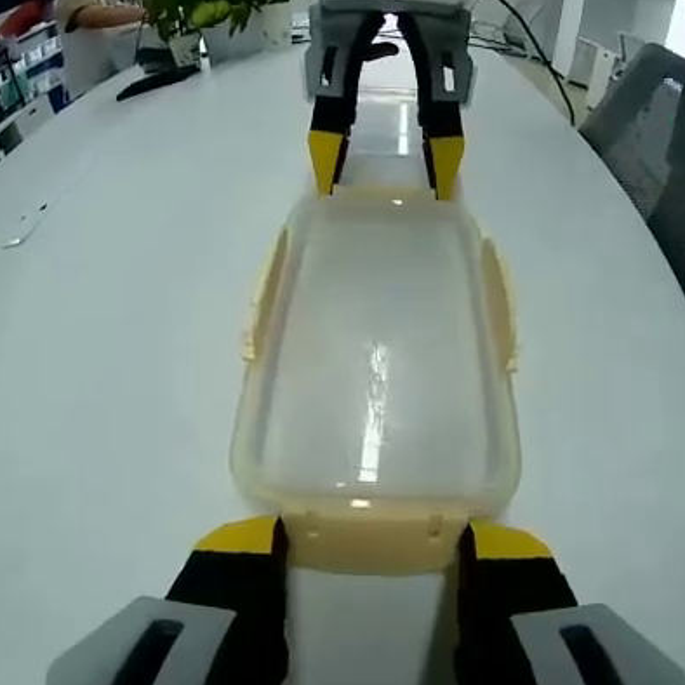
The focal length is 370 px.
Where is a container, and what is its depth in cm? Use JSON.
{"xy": [374, 430], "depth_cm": 14.2}
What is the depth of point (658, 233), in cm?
26.7
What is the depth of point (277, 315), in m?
0.167
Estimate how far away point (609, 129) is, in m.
0.307
